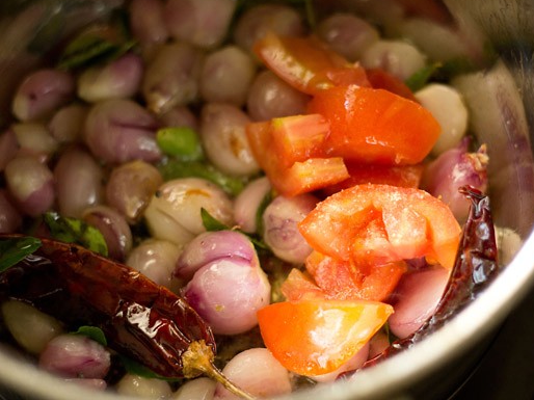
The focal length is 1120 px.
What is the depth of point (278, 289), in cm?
30.8
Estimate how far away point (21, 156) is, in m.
0.327
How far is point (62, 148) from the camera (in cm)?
33.4
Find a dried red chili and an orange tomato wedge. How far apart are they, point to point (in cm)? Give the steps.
Dried red chili: at (461, 273), depth ≈ 27.0 cm
Orange tomato wedge: at (319, 331), depth ≈ 27.9 cm
Difference across the image ≈ 3.7 cm
Depth difference = 27.9 − 27.0 = 0.9 cm
Straight-line distance = √(difference across the image² + depth difference²) = √(3.7² + 0.9²) = 3.8 cm
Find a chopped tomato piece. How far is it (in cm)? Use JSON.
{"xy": [382, 225], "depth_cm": 29.2}
